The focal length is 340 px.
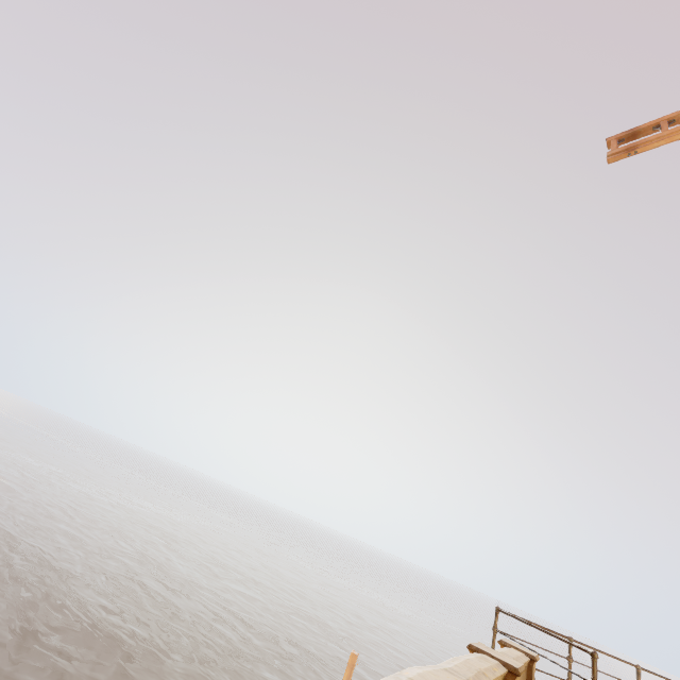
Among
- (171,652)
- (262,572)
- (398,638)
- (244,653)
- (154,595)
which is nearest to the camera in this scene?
(171,652)

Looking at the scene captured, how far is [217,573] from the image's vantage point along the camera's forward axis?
43.6 metres

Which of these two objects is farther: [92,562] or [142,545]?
[142,545]

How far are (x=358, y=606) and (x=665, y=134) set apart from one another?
7424 centimetres

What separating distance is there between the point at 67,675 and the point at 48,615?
5.79 meters

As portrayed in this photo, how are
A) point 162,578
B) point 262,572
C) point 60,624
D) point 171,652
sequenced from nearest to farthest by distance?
point 60,624
point 171,652
point 162,578
point 262,572

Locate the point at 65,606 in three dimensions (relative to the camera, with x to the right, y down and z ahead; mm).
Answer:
(-17507, 16965, 21672)

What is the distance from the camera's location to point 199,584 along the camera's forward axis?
3628cm

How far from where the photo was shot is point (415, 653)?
149 feet

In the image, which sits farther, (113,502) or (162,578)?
(113,502)

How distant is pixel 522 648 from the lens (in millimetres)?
5555

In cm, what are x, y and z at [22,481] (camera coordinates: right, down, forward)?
(-4478, 2002, 4800)

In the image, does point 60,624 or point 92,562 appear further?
point 92,562

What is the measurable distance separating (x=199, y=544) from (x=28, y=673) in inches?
1794

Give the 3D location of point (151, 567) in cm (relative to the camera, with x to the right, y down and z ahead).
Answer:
(-1957, 2365, 3528)

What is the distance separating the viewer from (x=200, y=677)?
2022cm

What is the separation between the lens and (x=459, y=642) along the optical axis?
67125 millimetres

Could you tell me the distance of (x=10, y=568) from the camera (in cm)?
2333

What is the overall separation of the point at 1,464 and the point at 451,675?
247ft

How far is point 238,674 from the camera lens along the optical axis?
2230cm

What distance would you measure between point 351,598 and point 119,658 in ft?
188

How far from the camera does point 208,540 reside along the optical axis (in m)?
62.7

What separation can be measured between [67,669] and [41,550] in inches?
660
